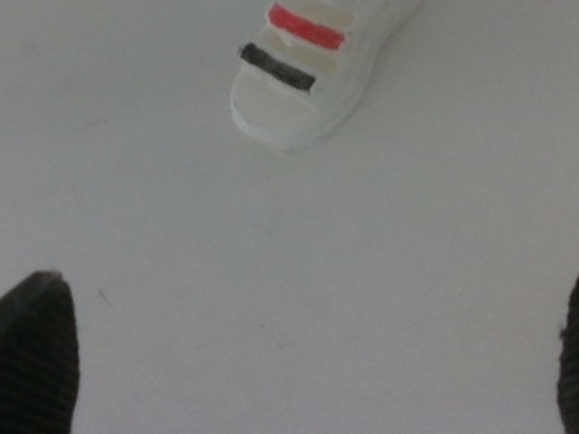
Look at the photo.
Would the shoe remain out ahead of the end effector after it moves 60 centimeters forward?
No.
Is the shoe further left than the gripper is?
No.
